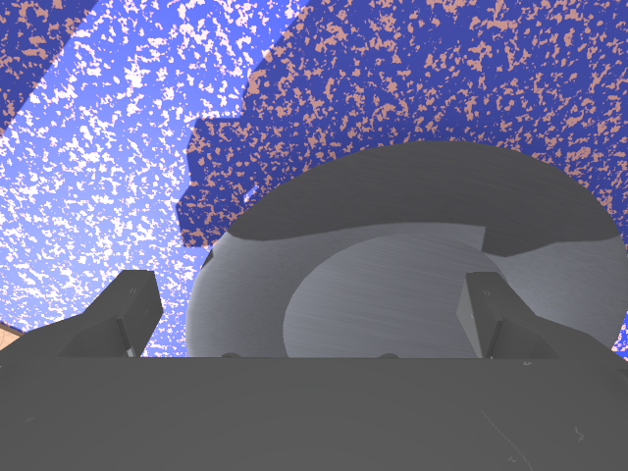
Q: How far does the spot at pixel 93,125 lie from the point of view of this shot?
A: approx. 128 millimetres
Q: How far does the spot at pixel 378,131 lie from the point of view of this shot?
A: approx. 131 millimetres
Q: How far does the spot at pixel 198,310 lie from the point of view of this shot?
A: approx. 149 millimetres
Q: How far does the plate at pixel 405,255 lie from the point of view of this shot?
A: approx. 152 millimetres
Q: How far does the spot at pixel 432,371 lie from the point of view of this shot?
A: approx. 71 millimetres
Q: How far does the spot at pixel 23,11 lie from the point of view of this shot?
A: approx. 111 millimetres
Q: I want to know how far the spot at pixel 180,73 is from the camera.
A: approx. 120 millimetres
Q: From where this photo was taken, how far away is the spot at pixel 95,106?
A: approx. 125 millimetres
